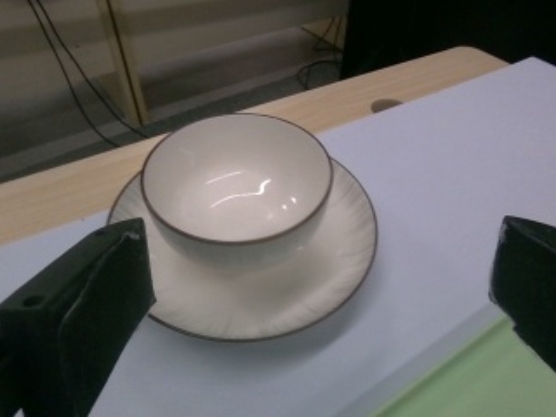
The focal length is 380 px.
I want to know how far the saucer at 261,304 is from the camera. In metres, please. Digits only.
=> 0.238
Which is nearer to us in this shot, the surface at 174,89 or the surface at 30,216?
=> surface at 30,216
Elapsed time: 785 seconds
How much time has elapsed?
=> 785 seconds have elapsed.
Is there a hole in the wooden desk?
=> Yes, there is a round hole in the wooden desk near its back edge.
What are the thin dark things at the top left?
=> Black cables
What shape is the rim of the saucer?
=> Round, like a circle
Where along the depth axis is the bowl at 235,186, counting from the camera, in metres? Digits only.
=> 0.293
